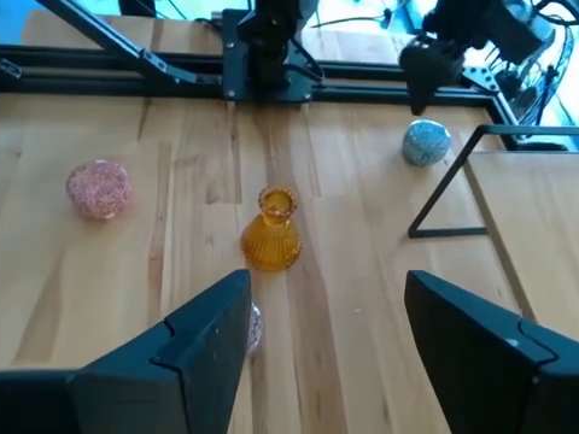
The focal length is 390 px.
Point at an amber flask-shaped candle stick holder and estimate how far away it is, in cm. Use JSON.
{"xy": [270, 242], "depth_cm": 41.9}
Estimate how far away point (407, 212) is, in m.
0.505
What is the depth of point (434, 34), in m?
0.401
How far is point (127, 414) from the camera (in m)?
0.044
